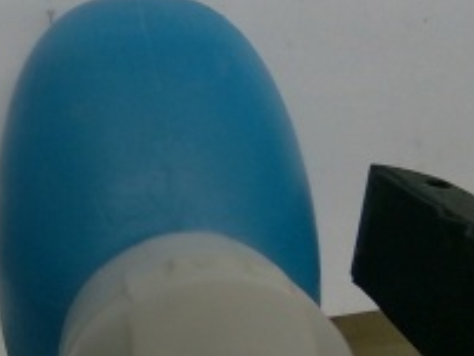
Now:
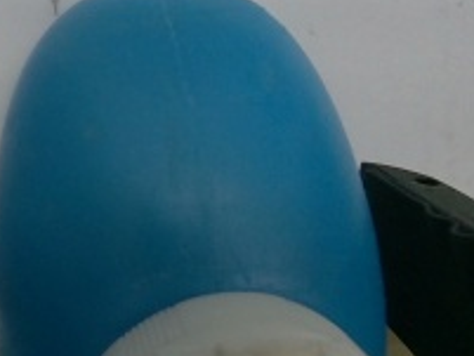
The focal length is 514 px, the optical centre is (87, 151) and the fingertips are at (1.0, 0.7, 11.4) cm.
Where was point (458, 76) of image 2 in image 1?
[425, 86]
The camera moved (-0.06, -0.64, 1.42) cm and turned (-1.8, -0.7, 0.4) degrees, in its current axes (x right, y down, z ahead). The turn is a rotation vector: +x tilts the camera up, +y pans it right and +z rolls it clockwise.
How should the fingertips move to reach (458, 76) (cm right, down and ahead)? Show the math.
In image 1: (425, 86)
Lens distortion: small
Corrected for the turn = (425, 86) rotated by (1.8, 0.7, -0.4) degrees = (435, 67)
Disparity in x = 435 - 458 = -23 px
Pixels from centre = 435 - 87 = 348 px
Depth = (focal length * move right - pixels from centre * move ahead) / disparity = (514 * (-0.06) - 348 * 1.42) / (-23) = (-30.84 - 494.16) / (-23) = -525 / (-23) = 22.8 cm
Right of the camera ≈ 16.7 cm
Down from the camera ≈ -3.4 cm
From the fingertips = (right, down, depth) - fingertips = (16.7, -3.4, 22.8) - (1.0, 0.7, 11.4) = (15.7, -4.1, 11.4) cm
Between the fingers? no
